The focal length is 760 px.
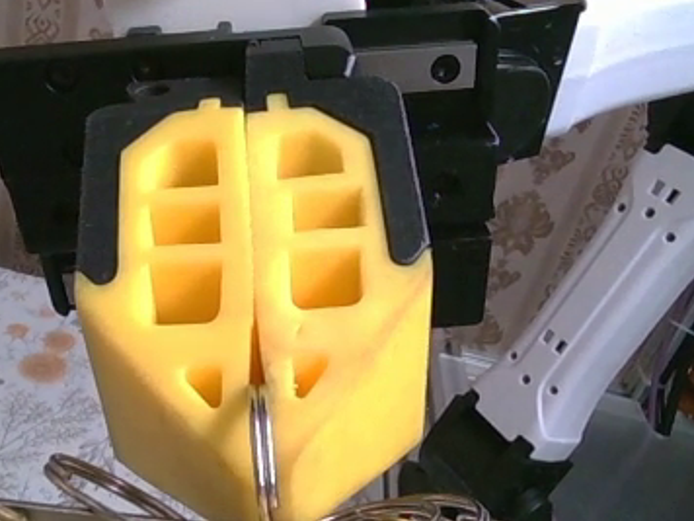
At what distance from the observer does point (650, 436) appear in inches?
31.67

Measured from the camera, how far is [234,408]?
92 mm

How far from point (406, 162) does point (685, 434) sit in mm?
809

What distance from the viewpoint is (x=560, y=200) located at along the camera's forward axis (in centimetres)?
76.9

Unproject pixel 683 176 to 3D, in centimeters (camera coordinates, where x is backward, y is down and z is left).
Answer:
(-43.3, -4.5, -18.1)

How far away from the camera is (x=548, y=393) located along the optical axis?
47.0 cm

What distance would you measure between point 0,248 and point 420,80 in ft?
2.507

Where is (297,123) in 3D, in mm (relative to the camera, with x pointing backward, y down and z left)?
(-122, -21, 8)

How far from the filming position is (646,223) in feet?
1.456

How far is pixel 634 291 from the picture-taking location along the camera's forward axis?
44.8 cm

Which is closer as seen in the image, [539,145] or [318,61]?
[318,61]

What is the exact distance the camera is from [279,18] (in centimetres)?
15.6

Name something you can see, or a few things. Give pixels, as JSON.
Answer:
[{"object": "keyring", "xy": [266, 473]}]

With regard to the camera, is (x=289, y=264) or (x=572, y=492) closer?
(x=289, y=264)

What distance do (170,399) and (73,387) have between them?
1.891 ft

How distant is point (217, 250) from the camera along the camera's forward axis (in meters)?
0.106

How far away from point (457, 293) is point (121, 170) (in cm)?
8.6

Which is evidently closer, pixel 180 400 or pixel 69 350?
pixel 180 400
